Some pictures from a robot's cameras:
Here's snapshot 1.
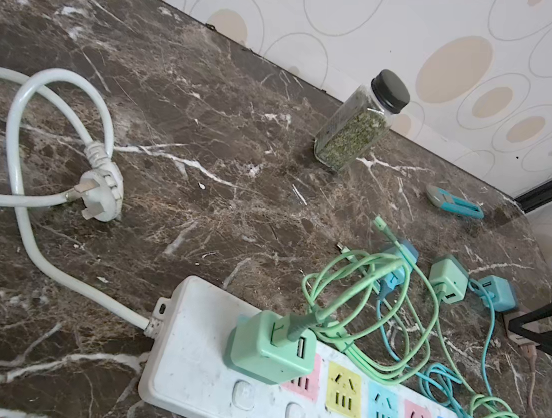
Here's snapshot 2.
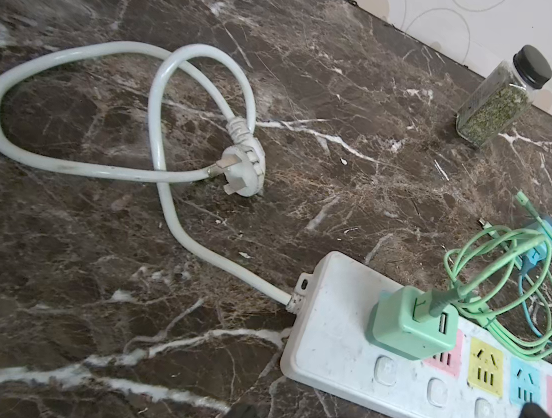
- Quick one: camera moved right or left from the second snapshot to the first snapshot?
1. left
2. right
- 2
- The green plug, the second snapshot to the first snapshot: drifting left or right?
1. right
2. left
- 2
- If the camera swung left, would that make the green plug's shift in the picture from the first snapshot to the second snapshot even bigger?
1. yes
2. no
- 1
